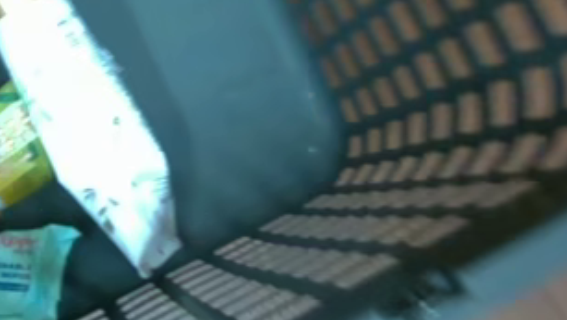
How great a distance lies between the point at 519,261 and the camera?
0.213 m

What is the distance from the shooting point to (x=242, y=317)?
25.2 centimetres

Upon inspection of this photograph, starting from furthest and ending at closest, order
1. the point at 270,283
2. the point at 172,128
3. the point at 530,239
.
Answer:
the point at 172,128 → the point at 270,283 → the point at 530,239

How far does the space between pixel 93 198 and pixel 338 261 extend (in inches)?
6.67

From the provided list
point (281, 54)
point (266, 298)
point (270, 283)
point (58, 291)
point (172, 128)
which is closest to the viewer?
point (266, 298)

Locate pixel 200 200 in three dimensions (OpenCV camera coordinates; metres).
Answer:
(-0.061, 0.029, 0.433)

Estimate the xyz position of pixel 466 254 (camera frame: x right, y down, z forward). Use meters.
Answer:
(0.062, 0.033, 0.218)

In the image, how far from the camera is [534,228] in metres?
0.222

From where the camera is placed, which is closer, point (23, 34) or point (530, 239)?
point (530, 239)

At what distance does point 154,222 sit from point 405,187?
150 mm

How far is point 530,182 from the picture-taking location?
27.0 cm

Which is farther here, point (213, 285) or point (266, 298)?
point (213, 285)

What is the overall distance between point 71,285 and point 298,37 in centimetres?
24.8

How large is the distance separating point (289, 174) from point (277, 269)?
0.520ft

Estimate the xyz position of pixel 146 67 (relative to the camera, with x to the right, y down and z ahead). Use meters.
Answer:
(-0.102, -0.069, 0.438)

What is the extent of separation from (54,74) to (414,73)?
218 millimetres

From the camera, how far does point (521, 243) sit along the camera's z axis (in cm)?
21.7

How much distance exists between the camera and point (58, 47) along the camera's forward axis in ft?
1.136

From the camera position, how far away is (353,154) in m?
0.453

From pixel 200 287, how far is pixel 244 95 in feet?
0.570

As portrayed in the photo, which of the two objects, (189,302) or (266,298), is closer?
(266,298)

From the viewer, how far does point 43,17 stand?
0.343 m

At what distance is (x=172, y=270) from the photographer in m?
0.408
